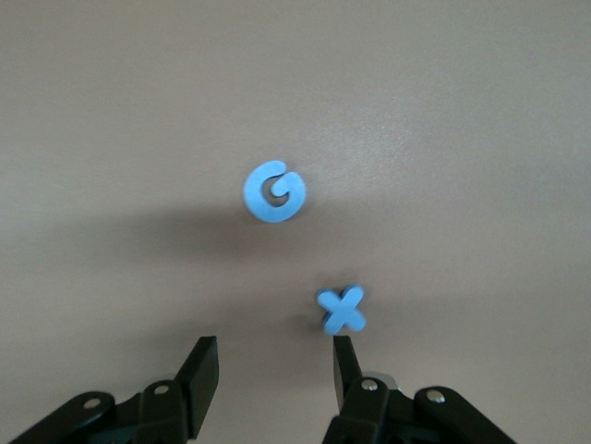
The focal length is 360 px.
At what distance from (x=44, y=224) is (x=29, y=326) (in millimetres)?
60

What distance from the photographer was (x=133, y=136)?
19.2 centimetres

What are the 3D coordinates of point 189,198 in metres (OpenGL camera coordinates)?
(-0.059, 0.014, -0.196)

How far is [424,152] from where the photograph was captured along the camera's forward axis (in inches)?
7.61

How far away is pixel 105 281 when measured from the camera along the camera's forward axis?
0.655 feet

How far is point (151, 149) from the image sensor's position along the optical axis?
7.60 inches

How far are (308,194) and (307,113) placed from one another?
44mm

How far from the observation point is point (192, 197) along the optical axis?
0.20 meters

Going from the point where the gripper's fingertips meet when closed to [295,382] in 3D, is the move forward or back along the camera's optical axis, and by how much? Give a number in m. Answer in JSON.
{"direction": "forward", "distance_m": 0.042}

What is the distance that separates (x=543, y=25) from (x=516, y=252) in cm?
12.1

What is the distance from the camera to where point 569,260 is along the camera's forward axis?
0.652ft

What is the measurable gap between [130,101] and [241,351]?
0.15m

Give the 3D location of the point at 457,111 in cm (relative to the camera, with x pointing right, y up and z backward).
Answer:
(8.6, 6.0, -19.1)

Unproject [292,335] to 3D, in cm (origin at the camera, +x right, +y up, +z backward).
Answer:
(-0.3, -6.3, -20.3)

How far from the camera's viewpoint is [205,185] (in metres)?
0.20

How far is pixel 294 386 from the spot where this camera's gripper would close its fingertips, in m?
0.06

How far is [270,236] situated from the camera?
7.79 inches

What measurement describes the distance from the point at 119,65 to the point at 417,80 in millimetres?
159

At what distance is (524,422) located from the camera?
207 mm

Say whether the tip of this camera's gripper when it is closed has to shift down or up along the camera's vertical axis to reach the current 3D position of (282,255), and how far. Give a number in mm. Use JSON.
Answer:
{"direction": "up", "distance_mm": 42}

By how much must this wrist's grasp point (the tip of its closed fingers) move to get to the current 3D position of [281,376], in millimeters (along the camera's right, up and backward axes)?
(1, -28, -41)
